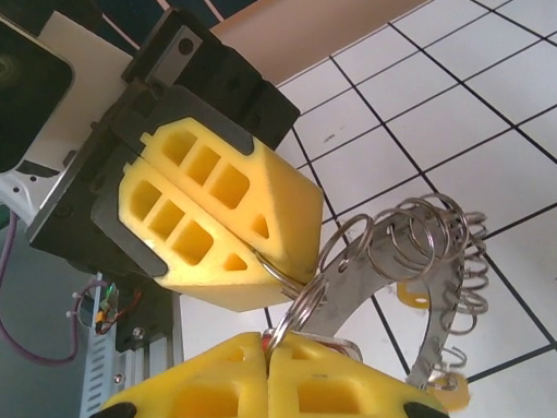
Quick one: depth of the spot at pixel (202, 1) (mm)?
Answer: approx. 629 millimeters
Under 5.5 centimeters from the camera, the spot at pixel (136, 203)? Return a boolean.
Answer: false
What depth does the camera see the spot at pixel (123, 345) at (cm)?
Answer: approx. 46.8 centimeters
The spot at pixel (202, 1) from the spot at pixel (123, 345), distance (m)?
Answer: approx. 0.490 meters
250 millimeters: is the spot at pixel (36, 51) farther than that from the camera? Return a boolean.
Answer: false
